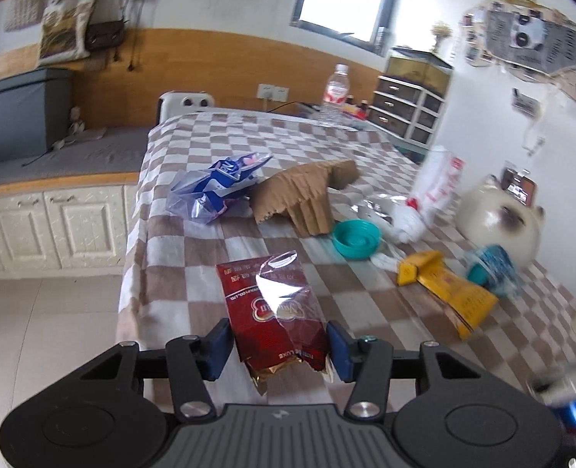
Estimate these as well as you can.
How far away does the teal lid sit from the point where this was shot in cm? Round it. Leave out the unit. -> 29
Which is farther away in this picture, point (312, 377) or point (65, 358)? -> point (65, 358)
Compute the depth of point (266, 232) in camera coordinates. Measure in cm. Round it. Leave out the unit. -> 28
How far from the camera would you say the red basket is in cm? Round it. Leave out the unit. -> Red basket not found
